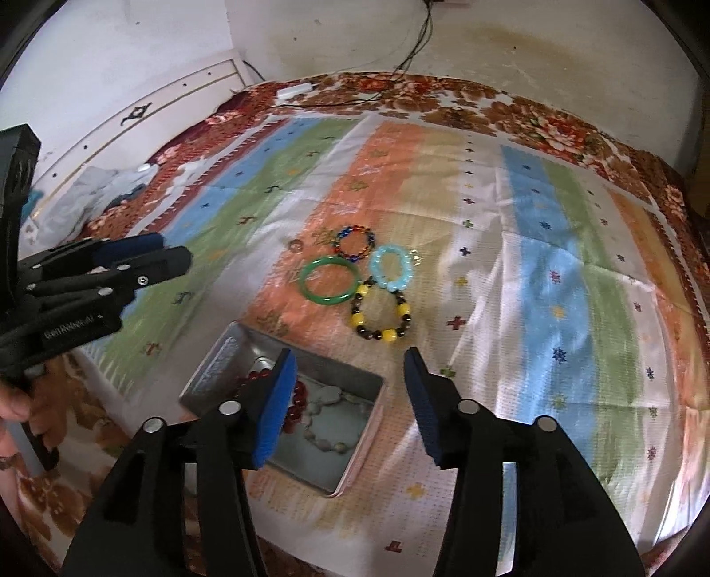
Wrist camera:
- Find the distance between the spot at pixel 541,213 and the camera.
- 38.2 centimetres
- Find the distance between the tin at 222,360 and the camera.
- 20.9 centimetres
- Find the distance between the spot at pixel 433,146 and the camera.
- 53.4 centimetres
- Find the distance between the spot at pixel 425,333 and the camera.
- 27.4 centimetres
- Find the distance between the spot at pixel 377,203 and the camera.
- 41.4 centimetres
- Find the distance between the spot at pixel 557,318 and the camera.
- 26.8 centimetres
